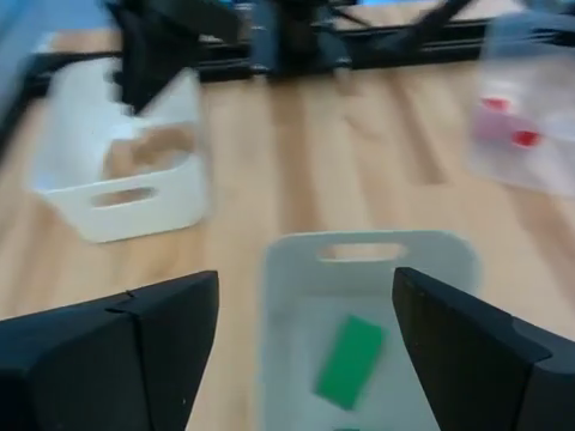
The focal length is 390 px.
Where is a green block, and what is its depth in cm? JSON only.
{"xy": [350, 365], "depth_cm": 27.7}
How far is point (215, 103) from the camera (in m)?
0.496
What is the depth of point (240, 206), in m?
0.387
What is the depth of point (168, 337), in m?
0.070
